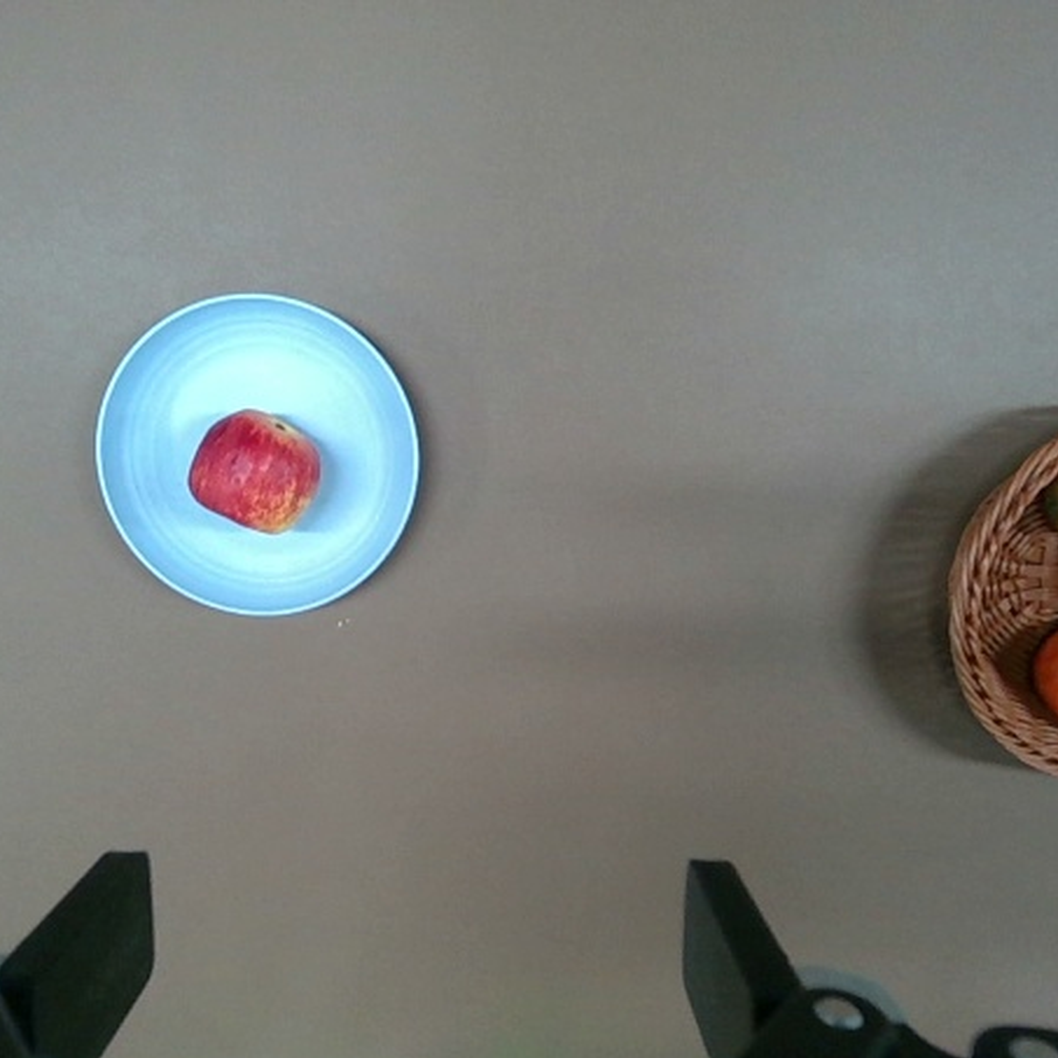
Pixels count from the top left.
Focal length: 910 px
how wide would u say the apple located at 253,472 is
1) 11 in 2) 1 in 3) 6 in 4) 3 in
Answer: 4
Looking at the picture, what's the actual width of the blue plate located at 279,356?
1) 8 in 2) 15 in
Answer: 1
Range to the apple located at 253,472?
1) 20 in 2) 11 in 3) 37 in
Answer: 1
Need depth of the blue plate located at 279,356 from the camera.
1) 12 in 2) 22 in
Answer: 2
